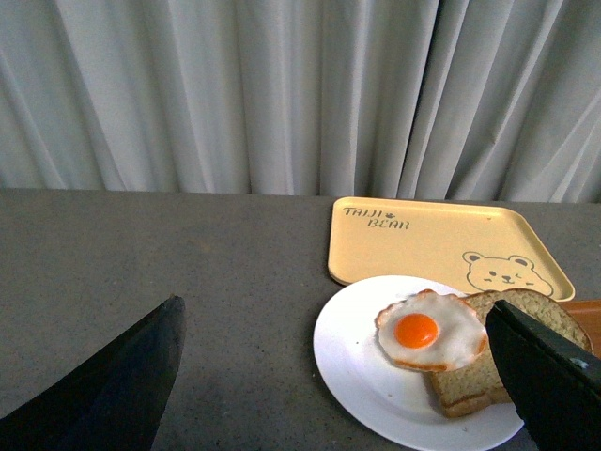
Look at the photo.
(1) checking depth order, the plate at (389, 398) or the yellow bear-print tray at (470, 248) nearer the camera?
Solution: The plate.
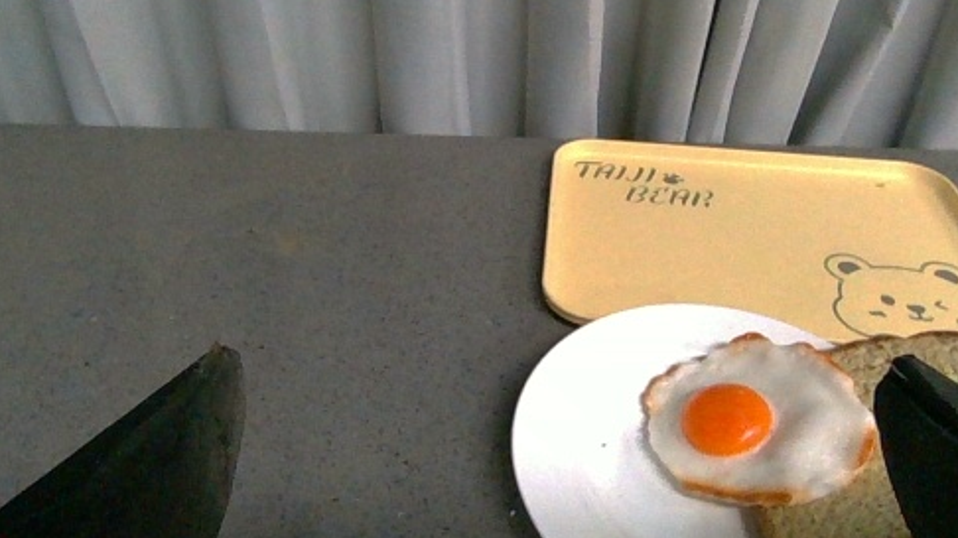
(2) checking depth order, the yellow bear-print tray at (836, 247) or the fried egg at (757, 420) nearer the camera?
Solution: The fried egg.
